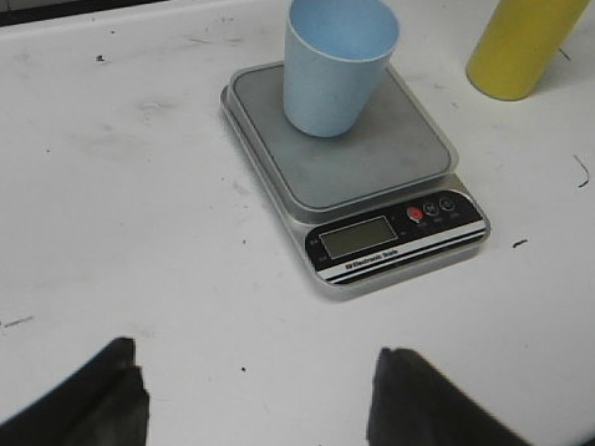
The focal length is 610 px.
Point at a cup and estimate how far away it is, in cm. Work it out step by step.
Position in the image: (341, 35)
Edges: (285, 41), (379, 80)
Apparent size = √((379 - 285)² + (80 - 41)²) = 102 px
True size ≈ 6.8 cm
Depth = focal length × true size / apparent size = 610 × 6.8 / 102 = 40.7 cm
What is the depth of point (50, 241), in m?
0.418
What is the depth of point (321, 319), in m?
0.413
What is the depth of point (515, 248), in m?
0.470
